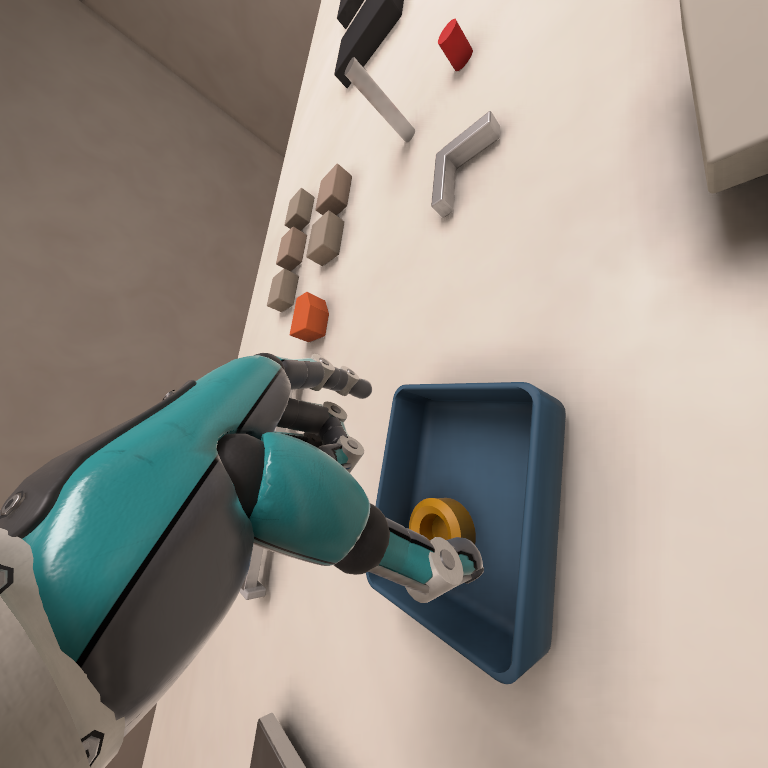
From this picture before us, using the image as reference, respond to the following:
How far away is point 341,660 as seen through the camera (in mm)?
244

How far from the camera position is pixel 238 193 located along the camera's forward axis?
9.556ft

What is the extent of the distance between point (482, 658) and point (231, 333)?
3032 millimetres

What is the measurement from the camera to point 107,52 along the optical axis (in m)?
2.327

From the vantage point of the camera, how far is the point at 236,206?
9.476ft

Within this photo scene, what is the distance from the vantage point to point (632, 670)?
0.127 metres

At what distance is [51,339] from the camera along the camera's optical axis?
1987 mm

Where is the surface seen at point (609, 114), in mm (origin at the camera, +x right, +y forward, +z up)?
(141, 191, 169)

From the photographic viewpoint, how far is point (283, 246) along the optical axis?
1.711 ft

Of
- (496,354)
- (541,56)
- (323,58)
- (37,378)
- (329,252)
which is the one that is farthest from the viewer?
(37,378)

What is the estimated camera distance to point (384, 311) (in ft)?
1.030

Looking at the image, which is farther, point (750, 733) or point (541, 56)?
point (541, 56)

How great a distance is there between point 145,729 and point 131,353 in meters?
2.641

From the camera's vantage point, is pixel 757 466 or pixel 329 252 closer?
pixel 757 466

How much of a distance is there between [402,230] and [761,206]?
0.256 metres

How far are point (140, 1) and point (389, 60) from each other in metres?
3.387

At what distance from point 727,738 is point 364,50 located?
79.7 centimetres

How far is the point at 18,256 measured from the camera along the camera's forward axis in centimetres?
192.3

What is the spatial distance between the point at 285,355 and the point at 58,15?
374.4 cm

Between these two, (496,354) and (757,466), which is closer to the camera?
(757,466)

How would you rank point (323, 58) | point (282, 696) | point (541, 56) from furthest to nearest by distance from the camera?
1. point (323, 58)
2. point (282, 696)
3. point (541, 56)

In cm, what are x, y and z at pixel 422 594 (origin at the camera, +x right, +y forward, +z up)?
(0.9, 7.3, -5.0)

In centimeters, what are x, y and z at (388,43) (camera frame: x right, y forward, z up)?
(0.7, 47.2, 52.7)
